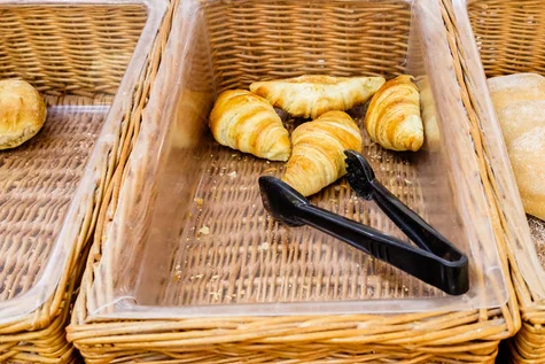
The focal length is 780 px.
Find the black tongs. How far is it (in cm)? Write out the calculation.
Pixel: (371, 240)
Edge pixels: (261, 178), (467, 270)
Size in pixels = √((467 - 261)² + (270 - 178)²) = 226 px
Actual size ≈ 20.5 cm
Depth = focal length · actual size / size in pixels = 780 · 20.5 / 226 = 70.8 cm
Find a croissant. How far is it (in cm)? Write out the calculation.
Pixel: (317, 93)
Edge pixels: (252, 92), (381, 85)
Size in pixels = √((381 - 252)² + (92 - 85)²) = 129 px
Actual size ≈ 15.6 cm
Depth = focal length · actual size / size in pixels = 780 · 15.6 / 129 = 94.3 cm
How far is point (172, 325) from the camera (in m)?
0.641
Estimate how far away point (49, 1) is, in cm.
96.0
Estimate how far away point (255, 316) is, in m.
0.648
